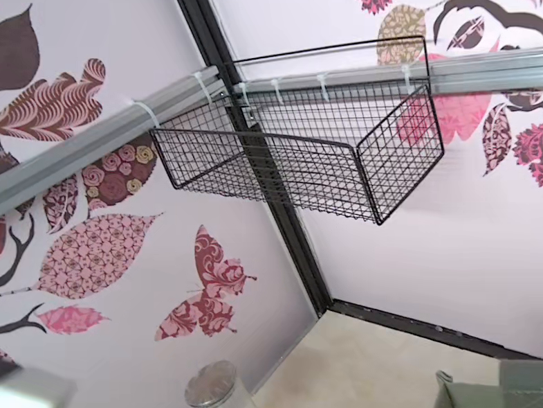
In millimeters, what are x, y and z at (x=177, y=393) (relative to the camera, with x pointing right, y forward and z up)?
(-137, 784, -280)

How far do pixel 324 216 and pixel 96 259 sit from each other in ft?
1.124

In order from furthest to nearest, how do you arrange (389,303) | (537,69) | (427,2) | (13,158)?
(389,303) > (13,158) > (427,2) > (537,69)

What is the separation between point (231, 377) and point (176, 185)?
266 mm

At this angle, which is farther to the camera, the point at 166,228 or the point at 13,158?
the point at 166,228

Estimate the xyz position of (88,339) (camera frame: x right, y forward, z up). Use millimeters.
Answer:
(-230, 703, -173)

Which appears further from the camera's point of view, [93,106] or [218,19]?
[218,19]

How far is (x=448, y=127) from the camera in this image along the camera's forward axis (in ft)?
1.848

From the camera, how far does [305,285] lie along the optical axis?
0.923 metres

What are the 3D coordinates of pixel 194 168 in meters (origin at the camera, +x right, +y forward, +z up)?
(-0.100, 0.753, 0.046)

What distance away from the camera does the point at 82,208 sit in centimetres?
68.9

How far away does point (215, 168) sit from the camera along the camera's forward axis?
29.76 inches

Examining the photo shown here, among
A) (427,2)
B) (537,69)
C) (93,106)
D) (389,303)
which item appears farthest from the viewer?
(389,303)

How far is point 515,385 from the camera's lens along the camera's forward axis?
28.2 cm

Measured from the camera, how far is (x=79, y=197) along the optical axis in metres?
0.687

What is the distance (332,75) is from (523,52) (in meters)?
0.250

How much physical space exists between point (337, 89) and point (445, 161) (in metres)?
0.166

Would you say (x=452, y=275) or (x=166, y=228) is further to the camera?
(x=166, y=228)

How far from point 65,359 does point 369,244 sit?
0.450 metres

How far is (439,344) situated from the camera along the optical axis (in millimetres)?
708

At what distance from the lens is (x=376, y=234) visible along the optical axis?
0.755 metres

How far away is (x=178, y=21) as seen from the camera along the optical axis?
74.9 centimetres
